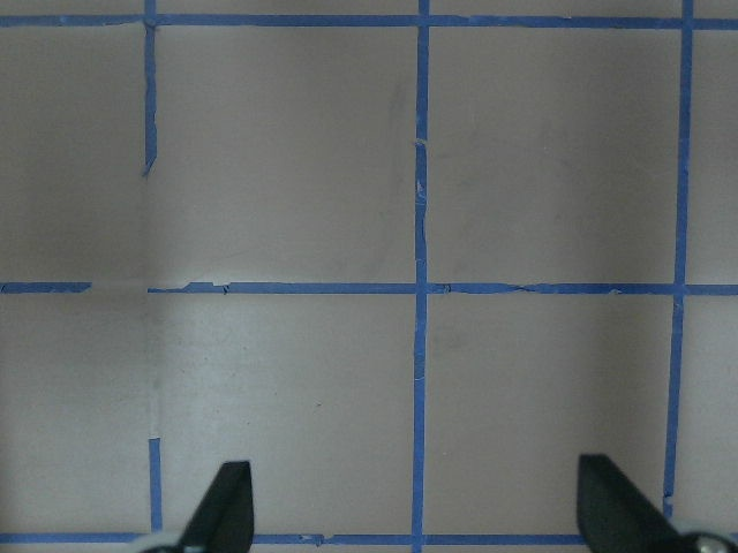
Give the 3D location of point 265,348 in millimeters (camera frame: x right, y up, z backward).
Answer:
(-97, -66, -495)

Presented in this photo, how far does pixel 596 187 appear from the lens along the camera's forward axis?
1.601 ft

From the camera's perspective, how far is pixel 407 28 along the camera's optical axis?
0.477 m

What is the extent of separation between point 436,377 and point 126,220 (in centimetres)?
31.7

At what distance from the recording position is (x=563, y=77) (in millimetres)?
482

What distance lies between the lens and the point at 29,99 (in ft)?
1.570

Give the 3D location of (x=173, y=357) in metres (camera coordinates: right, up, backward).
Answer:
(-0.182, -0.075, -0.494)

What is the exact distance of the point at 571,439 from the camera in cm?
50.2

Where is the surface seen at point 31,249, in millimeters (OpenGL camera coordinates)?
(-309, 25, -487)

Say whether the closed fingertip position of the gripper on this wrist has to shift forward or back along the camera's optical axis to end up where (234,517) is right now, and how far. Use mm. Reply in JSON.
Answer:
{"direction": "back", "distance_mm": 32}

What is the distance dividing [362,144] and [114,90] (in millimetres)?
227

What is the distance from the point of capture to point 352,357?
19.52 inches

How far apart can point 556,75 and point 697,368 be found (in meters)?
0.301

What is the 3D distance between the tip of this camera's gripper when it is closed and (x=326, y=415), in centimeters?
35.0

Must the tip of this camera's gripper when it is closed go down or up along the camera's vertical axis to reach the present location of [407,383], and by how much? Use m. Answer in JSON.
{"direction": "down", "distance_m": 0.041}

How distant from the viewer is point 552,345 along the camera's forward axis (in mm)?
497

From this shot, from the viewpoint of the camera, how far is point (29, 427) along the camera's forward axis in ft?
1.632

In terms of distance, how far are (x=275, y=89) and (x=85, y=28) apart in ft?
0.579

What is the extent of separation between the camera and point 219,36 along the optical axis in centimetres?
47.6

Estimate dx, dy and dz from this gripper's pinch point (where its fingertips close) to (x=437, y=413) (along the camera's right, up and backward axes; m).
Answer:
(0.050, -0.070, -0.340)

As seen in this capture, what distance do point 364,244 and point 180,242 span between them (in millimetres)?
168

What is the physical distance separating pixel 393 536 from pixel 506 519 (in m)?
0.108
